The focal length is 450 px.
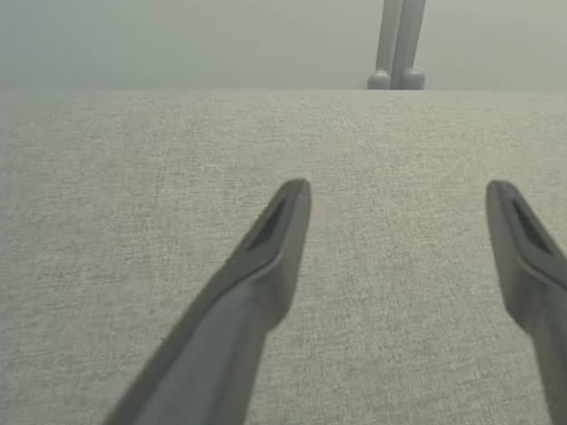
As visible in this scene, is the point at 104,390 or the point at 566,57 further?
the point at 566,57

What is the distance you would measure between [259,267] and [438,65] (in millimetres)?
665

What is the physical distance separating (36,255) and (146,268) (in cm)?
4.6

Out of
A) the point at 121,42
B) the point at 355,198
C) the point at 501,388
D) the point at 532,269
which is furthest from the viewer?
the point at 121,42

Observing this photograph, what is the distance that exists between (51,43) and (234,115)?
15.18 inches

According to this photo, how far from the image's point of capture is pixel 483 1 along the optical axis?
589 mm

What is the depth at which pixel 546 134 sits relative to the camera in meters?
0.299

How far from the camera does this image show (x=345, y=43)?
0.628m

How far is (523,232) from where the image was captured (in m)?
0.085

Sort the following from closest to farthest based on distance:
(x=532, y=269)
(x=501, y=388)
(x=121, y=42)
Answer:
(x=532, y=269) → (x=501, y=388) → (x=121, y=42)

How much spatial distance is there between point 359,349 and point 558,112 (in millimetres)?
292

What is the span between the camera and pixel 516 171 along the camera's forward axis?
258 millimetres

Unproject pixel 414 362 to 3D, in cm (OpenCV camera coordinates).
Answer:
(5.0, 5.8, 16.9)

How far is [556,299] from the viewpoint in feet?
0.234

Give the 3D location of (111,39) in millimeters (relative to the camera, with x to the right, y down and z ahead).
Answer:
(-209, -215, 582)

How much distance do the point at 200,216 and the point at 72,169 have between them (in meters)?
0.079

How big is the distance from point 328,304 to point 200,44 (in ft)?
1.666

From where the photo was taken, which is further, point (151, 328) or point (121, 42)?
point (121, 42)

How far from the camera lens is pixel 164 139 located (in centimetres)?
28.0

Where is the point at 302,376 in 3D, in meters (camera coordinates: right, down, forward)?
(0.008, 0.059, 0.168)

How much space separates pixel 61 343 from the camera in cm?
18.0

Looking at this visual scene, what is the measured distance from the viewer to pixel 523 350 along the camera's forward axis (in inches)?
6.70

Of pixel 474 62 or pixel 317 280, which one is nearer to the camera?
pixel 317 280
